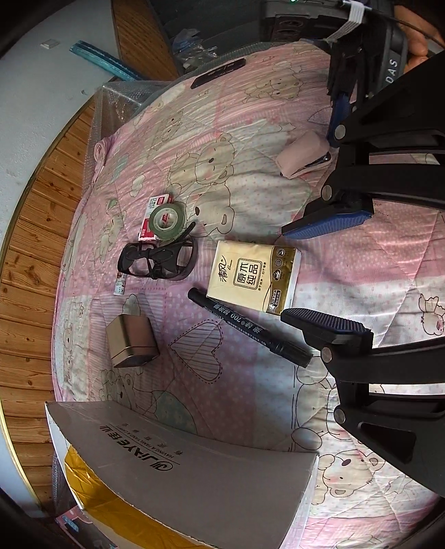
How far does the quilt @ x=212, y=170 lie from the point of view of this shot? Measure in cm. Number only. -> 26.2
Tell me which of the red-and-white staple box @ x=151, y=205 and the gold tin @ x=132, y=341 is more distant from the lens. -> red-and-white staple box
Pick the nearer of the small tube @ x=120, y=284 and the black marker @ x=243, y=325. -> black marker
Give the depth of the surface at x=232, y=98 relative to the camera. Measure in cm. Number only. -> 30.8
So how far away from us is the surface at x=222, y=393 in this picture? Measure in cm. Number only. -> 17.9
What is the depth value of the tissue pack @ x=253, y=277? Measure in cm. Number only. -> 16.7
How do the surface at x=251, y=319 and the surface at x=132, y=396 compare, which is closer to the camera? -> surface at x=251, y=319
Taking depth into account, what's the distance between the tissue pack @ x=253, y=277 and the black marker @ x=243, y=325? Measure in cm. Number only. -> 4.3
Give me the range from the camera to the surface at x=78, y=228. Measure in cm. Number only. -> 49.9
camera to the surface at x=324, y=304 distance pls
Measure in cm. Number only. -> 15.6
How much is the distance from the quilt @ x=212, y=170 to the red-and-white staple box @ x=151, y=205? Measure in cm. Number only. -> 10.2
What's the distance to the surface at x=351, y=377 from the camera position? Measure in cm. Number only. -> 6.1
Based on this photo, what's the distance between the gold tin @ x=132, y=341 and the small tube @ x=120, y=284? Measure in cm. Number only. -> 12.2
